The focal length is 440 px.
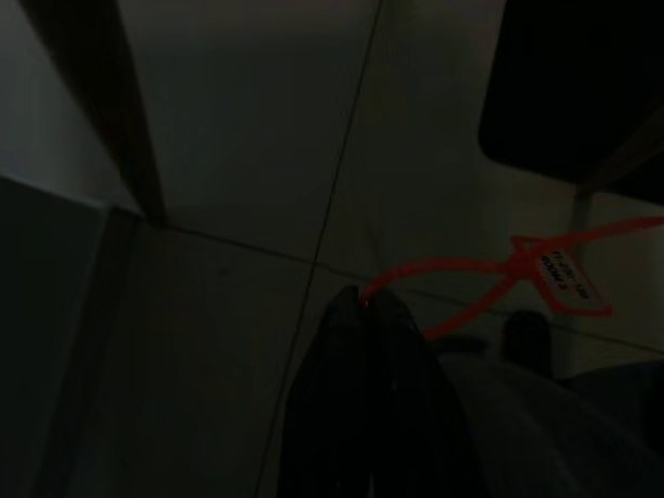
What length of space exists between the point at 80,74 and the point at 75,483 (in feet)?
1.96

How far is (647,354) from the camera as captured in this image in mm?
681

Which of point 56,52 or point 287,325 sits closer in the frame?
point 56,52

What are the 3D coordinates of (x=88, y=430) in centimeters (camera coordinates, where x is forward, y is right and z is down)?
(62.5, -34.8, 26.2)

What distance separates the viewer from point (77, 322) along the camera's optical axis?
0.55 m

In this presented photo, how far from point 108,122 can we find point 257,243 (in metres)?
0.33

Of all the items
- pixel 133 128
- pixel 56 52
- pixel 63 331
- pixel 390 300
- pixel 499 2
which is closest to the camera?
pixel 390 300

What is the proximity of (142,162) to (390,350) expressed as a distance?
0.42 metres

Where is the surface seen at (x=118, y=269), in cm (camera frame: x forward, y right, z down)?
(61.9, -30.1, 3.0)

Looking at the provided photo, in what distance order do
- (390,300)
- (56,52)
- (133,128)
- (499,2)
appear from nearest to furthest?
(390,300) < (56,52) < (133,128) < (499,2)

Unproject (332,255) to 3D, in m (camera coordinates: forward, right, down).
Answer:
(0.658, 0.002, 0.010)

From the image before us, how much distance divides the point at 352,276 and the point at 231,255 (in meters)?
0.18

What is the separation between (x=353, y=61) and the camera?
68.4 cm

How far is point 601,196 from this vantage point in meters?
0.69

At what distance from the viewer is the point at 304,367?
0.262ft

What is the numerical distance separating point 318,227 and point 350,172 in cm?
9.6

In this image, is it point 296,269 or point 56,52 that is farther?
point 296,269

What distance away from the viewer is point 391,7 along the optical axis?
2.283 ft

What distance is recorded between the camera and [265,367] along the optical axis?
0.65 meters

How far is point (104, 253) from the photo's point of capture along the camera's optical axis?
566mm

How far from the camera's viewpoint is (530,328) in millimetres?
653

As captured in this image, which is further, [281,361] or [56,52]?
[281,361]

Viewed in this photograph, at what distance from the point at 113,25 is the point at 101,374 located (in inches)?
20.40
